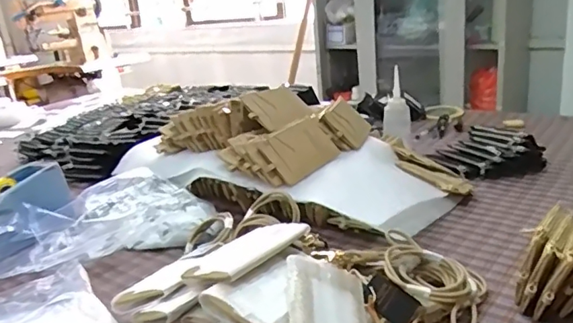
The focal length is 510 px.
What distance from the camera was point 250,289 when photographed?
446 mm

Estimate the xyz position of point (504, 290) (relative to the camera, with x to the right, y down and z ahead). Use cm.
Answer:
(22.5, 13.3, 52.7)

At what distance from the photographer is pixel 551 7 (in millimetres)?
1937

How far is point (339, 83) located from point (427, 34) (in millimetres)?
463

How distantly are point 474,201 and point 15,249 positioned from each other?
643 millimetres

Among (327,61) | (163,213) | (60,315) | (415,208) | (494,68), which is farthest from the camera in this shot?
(327,61)

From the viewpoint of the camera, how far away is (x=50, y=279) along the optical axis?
0.597m

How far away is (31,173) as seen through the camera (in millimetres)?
748

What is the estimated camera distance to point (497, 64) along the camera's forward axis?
1870 mm

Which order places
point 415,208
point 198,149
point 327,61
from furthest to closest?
1. point 327,61
2. point 198,149
3. point 415,208

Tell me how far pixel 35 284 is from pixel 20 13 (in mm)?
2315

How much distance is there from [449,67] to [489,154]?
50.48 inches

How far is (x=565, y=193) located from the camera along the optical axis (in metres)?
0.750

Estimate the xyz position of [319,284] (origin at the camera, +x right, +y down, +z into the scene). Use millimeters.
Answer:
(29, 107, 442)

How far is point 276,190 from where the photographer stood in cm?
64.1

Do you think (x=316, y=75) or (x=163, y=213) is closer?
(x=163, y=213)

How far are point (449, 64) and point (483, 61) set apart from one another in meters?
0.124

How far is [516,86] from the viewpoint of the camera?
199.0 cm

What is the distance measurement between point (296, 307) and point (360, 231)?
10.42 inches

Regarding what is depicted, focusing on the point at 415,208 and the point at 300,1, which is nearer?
the point at 415,208

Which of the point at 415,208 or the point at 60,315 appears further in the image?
the point at 415,208

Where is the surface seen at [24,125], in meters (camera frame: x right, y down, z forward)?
(-0.771, -0.106, 1.503)
